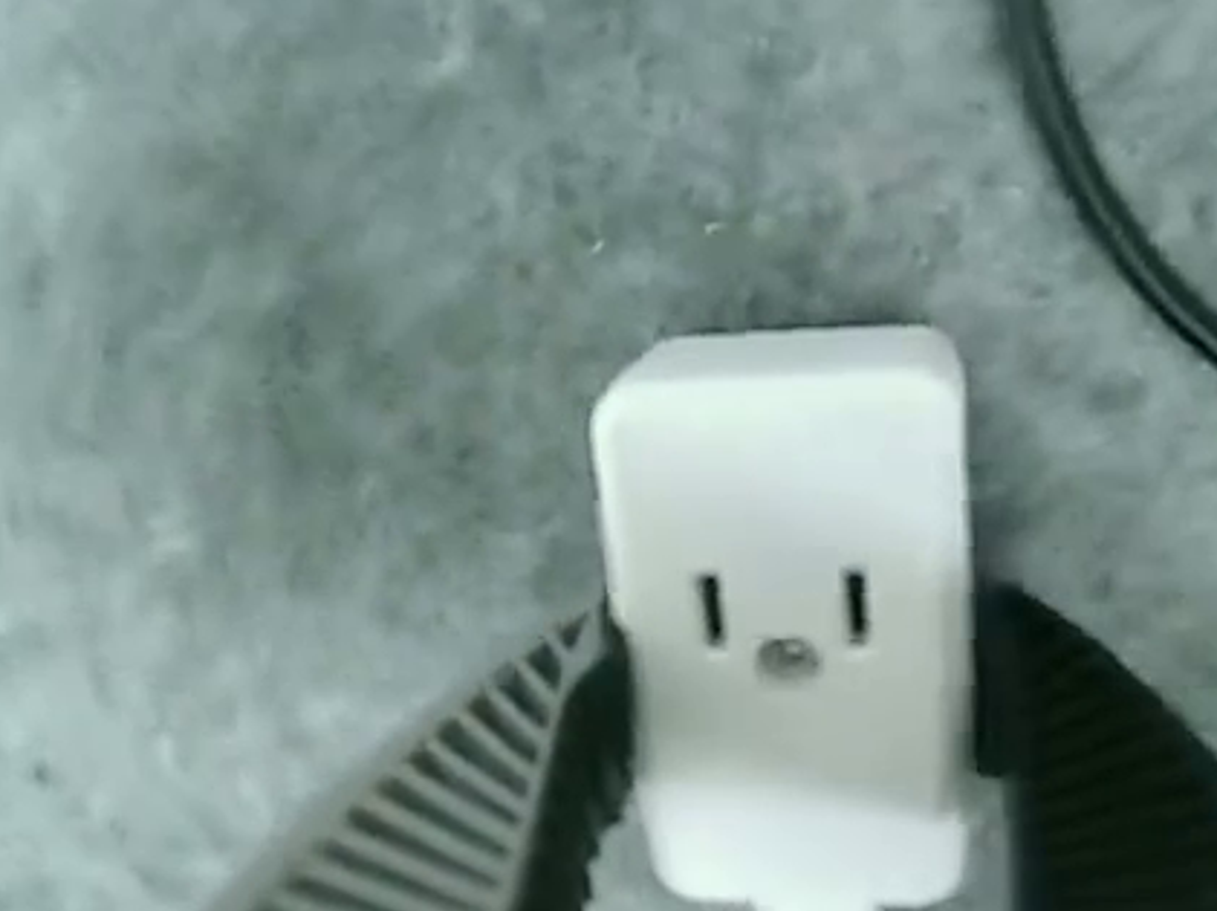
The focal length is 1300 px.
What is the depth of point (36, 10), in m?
0.127
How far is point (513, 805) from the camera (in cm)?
9.4
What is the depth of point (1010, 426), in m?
0.123
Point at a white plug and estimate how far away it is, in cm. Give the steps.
Position in the image: (781, 467)
Opposite edges: (633, 654), (971, 641)
Size in pixels = √((971 − 633)² + (654 − 641)²) = 338 px
Real size ≈ 2.9 cm
Distance = focal length × real size ÷ size in pixels = 1300 × 2.9 ÷ 338 = 11.2 cm
